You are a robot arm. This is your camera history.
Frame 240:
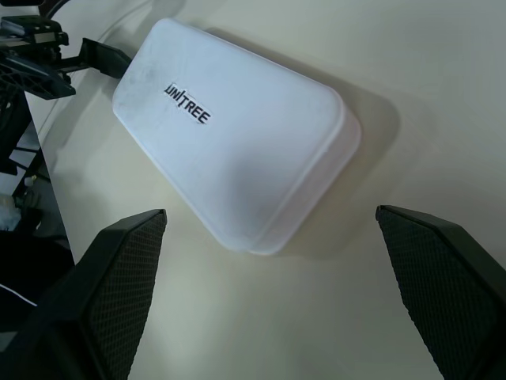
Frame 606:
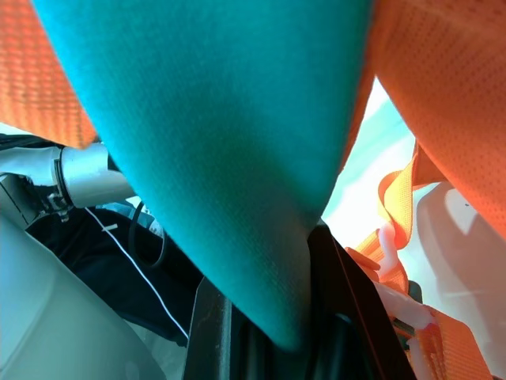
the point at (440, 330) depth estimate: 4.1in.
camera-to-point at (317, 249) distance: 2.7in.
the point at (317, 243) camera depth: 2.8in.
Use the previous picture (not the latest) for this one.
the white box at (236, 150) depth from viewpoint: 5.7in.
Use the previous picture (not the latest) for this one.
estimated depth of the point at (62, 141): 14.8in.
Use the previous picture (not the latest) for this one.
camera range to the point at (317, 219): 5.9in.
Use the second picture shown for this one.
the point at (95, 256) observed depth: 31.3in.
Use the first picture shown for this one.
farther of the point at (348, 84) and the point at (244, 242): The point at (348, 84).
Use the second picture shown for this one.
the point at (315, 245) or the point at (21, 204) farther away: The point at (21, 204).
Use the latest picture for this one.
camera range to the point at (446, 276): 8.4in.
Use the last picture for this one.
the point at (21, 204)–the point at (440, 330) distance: 11.9in.
